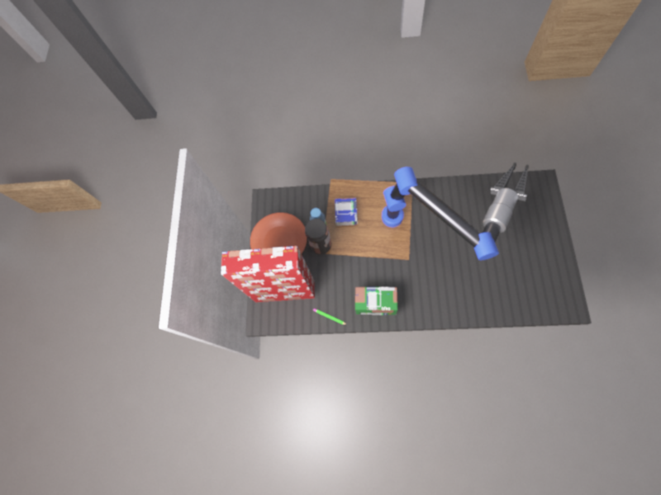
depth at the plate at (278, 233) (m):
1.41
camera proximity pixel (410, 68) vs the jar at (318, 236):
jar at (318, 236)
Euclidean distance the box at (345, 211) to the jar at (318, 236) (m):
0.19
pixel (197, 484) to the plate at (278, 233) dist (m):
1.21
